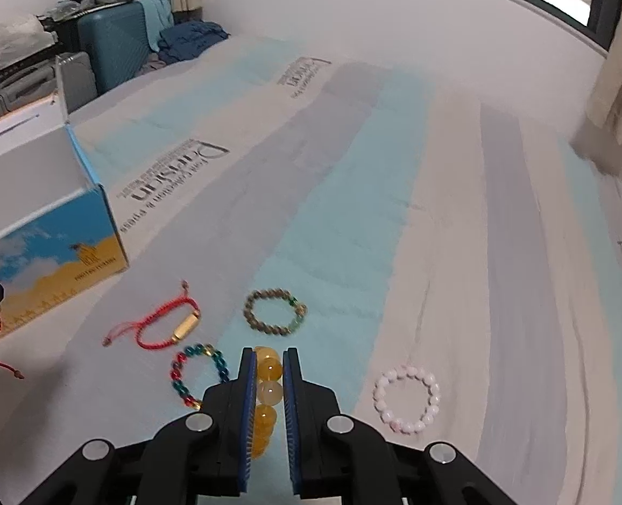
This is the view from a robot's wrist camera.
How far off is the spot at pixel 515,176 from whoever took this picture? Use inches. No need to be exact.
26 in.

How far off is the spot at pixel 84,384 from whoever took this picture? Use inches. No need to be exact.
9 in.

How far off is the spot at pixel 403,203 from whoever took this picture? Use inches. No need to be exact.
20 in.

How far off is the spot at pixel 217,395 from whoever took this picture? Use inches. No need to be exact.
3 in.

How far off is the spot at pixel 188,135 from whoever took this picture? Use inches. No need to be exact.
23 in.

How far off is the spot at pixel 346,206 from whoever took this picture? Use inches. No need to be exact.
19 in.

